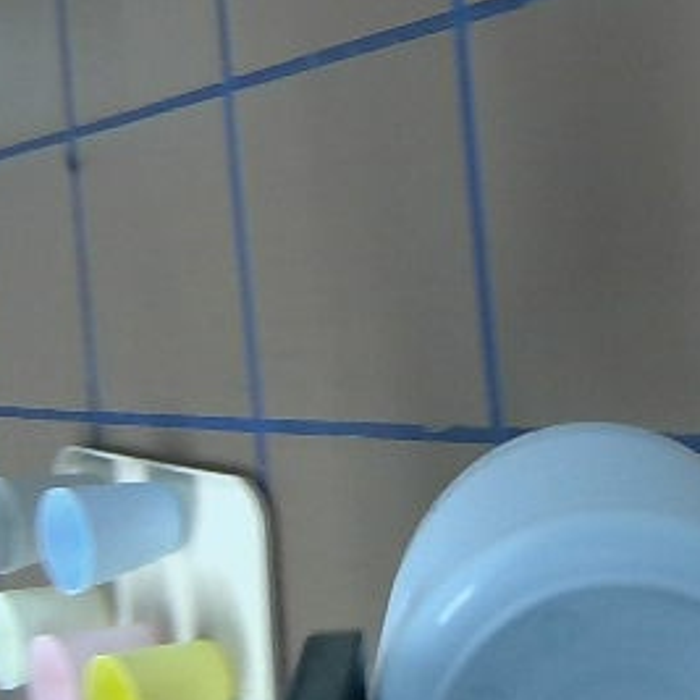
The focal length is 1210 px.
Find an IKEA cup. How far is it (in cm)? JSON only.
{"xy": [100, 530], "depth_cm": 86.3}
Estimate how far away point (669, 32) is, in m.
0.587
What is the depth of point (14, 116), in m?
1.089
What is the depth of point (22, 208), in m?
1.089
